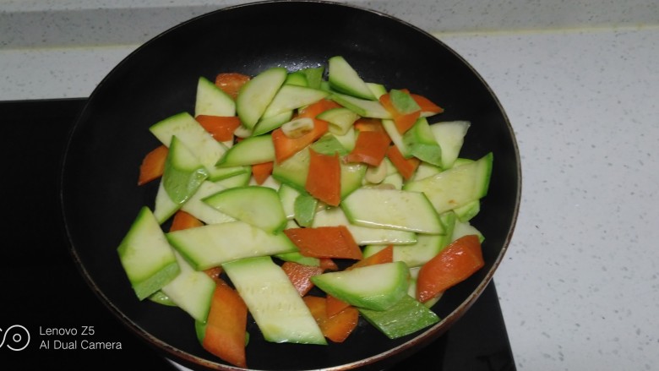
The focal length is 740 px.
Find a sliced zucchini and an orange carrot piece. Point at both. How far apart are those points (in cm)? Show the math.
Sliced zucchini: pixel (226, 242), depth: about 44.6 cm
Orange carrot piece: pixel (325, 242), depth: about 45.0 cm
Difference in the image plane: about 6.0 cm
Depth difference = 45.0 - 44.6 = 0.4 cm
Total distance = sqrt(difference in the image plane^2 + depth difference^2) = sqrt(6.0^2 + 0.4^2) = 6.0 cm
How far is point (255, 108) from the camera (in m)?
0.495
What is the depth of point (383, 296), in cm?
42.0
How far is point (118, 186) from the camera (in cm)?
49.0
